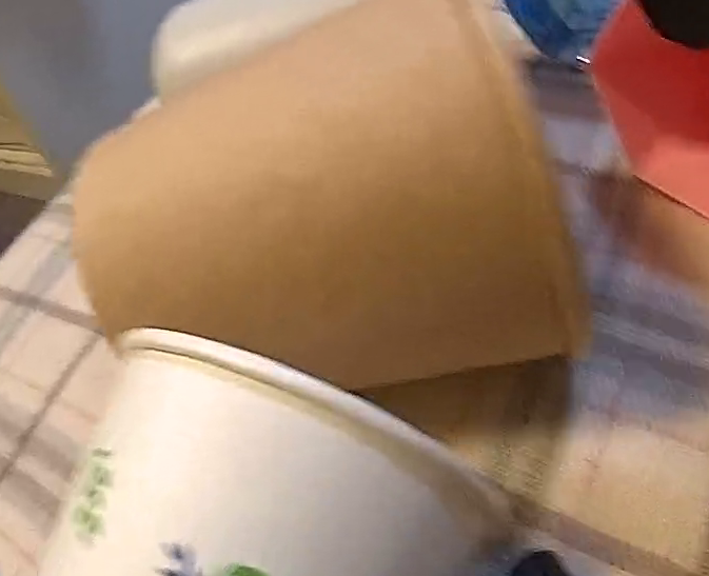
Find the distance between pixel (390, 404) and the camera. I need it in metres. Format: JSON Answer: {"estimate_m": 0.15}
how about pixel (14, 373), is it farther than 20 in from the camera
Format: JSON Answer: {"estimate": false}
